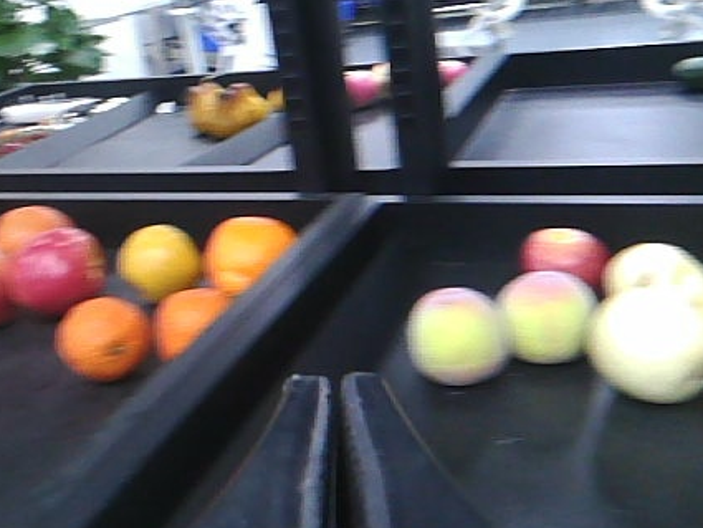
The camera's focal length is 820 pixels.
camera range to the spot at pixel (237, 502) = 0.083 m
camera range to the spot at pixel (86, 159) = 1.552 m
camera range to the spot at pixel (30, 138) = 1.637 m
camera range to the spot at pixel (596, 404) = 0.629 m
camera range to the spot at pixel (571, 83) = 1.587 m
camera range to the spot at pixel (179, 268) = 0.857 m
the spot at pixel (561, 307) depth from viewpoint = 0.667 m
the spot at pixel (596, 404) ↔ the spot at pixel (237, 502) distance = 0.585 m
